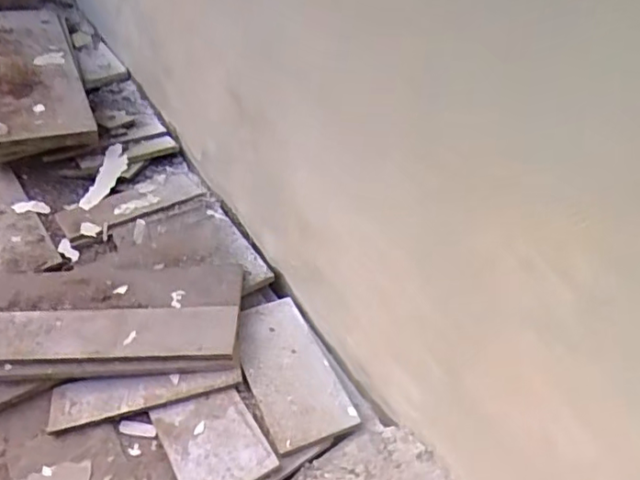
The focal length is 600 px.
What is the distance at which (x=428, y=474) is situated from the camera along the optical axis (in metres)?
0.54

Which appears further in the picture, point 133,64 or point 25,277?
point 133,64

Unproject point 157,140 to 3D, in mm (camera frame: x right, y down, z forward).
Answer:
(-273, -167, 1004)

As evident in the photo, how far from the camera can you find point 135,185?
92.4cm

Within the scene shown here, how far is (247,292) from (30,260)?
29.5cm

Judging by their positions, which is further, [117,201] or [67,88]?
[67,88]

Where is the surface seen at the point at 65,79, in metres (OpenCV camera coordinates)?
(-0.468, -0.295, 1.099)

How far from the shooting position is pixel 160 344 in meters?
0.64

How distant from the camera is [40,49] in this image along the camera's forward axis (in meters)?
1.20

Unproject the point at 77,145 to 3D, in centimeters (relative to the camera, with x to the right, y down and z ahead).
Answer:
(-37.9, -14.8, 93.6)

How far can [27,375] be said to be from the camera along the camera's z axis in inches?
25.08

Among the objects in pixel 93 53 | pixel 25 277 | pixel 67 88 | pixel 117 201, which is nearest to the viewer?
pixel 25 277

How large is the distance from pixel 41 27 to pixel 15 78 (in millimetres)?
294

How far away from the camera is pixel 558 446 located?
40.6cm

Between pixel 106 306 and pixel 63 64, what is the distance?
654 millimetres

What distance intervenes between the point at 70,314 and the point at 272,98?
0.34 meters

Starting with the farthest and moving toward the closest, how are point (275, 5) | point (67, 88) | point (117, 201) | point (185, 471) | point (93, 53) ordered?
point (93, 53), point (67, 88), point (117, 201), point (185, 471), point (275, 5)

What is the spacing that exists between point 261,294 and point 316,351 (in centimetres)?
11.9

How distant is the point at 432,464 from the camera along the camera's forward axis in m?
0.55

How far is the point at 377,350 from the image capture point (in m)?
0.59

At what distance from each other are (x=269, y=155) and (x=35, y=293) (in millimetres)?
332

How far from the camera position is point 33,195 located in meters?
0.92
